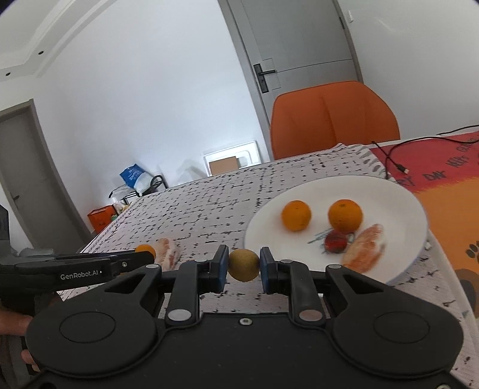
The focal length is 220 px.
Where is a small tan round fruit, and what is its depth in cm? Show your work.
Position in the image: (243, 266)
Opposite edges: (243, 249), (243, 282)
Size in the image = 282 - 249 = 33 px
Physical size ~ 2.0 cm
Distance from the camera = focal length * physical size / size in the image = 220 * 2.0 / 33 = 13.3 cm
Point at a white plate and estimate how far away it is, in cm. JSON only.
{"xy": [388, 204], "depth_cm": 23.6}
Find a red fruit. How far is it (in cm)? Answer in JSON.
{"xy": [336, 241], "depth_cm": 22.3}
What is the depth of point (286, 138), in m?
0.72
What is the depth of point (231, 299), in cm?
22.3
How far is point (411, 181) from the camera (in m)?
0.31
